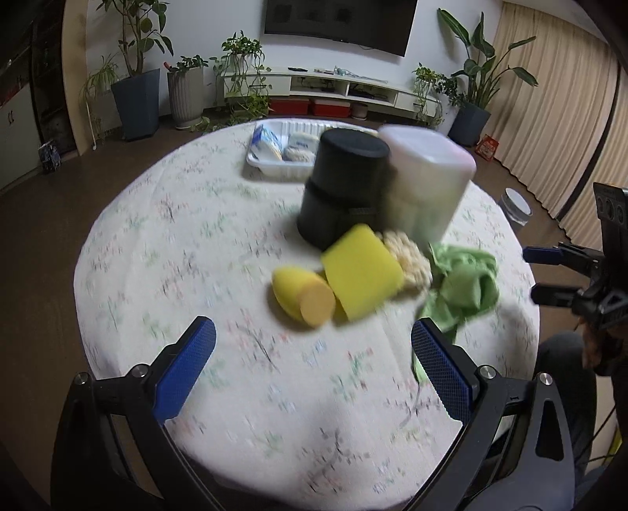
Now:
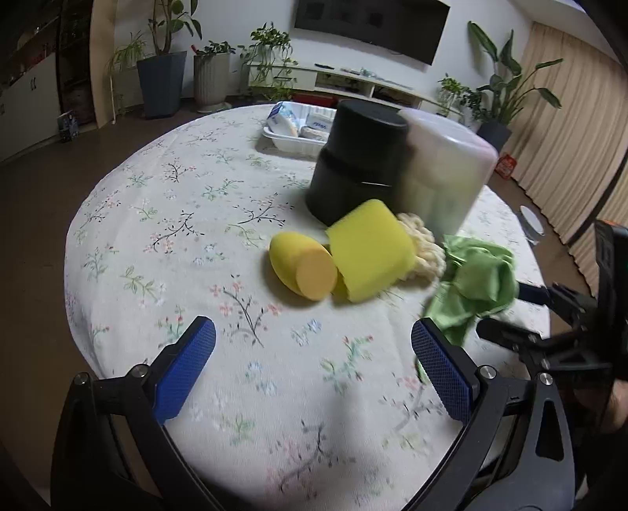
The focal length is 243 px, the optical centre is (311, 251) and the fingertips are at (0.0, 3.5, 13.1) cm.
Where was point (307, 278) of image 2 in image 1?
[309, 309]
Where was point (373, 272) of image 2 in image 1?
[366, 295]
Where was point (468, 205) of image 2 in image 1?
[450, 214]
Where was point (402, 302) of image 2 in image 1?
[395, 315]
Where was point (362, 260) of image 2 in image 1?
[355, 285]
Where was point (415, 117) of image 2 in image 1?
[394, 137]
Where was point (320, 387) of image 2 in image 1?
[332, 399]
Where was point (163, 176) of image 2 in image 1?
[158, 216]
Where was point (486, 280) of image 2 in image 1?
[469, 288]
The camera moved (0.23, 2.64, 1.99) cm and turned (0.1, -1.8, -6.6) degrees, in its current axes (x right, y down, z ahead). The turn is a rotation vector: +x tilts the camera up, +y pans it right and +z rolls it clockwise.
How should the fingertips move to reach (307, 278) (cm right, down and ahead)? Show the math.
In image 1: (309, 309)
Lens distortion: small
Corrected for the turn = (309, 309) rotated by (-0.1, 1.8, 6.6) degrees = (310, 309)
Disparity in y = 309 − 278 = 31 px
Pixels from centre = 309 − 251 = 58 px
Depth = (focal length × move down − pixels from centre × move ahead) / disparity = (243 × 2.64 − 58 × 1.99) / 31 = (641.52 − 115.42) / 31 = 526.1 / 31 = 17.0 cm
Right of the camera = (x − centre x) × depth / focal length = (307 − 311) × 17.0 / 243 = -0.3 cm
Down from the camera = (y − centre y) × depth / focal length = (278 − 251) × 17.0 / 243 = 1.9 cm
From the fingertips = (right, down, depth) − fingertips = (-0.3, 1.9, 17.0) − (0.0, 3.5, 13.1) = (-0.3, -1.6, 3.9) cm
Would the fingertips close on that exact spot? no
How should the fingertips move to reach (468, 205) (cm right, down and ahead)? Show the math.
In image 1: (450, 214)
Lens distortion: too large to triangulate
Estimated depth ≈ 22.2 cm
Right of the camera ≈ 17.1 cm
Down from the camera ≈ -5.0 cm
From the fingertips = (right, down, depth) − fingertips = (17.1, -5.0, 22.2) − (0.0, 3.5, 13.1) = (17.1, -8.5, 9.1) cm
Would the fingertips close on that exact spot? no
